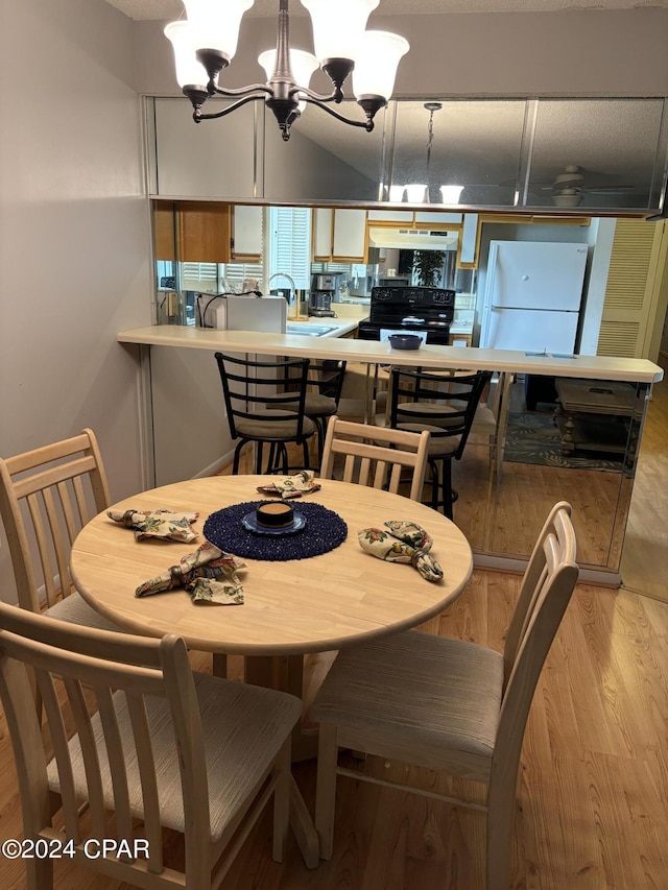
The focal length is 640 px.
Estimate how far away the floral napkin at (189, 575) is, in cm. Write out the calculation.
Edge pixels: (135, 589), (244, 599)
Actual span ≈ 23.9 cm
Span in pixels = √((244 − 135)² + (599 − 589)²) = 109 px
Distance = focal length × actual span / span in pixels = 640 × 23.9 / 109 = 140.3 cm
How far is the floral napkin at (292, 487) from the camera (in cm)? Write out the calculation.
Edge pixels: (258, 492), (314, 474)
Actual span ≈ 18.7 cm
Span in pixels = √((314 − 258)² + (492 − 474)²) = 59 px
Distance = focal length × actual span / span in pixels = 640 × 18.7 / 59 = 202.8 cm
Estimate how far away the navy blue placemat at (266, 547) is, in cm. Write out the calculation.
Edge pixels: (202, 530), (348, 533)
Actual span ≈ 38.1 cm
Span in pixels = √((348 − 202)² + (533 − 530)²) = 146 px
Distance = focal length × actual span / span in pixels = 640 × 38.1 / 146 = 167.0 cm
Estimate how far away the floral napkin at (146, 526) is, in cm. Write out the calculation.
Edge pixels: (106, 514), (196, 521)
Actual span ≈ 23.9 cm
Span in pixels = √((196 − 106)² + (521 − 514)²) = 90 px
Distance = focal length × actual span / span in pixels = 640 × 23.9 / 90 = 170.0 cm
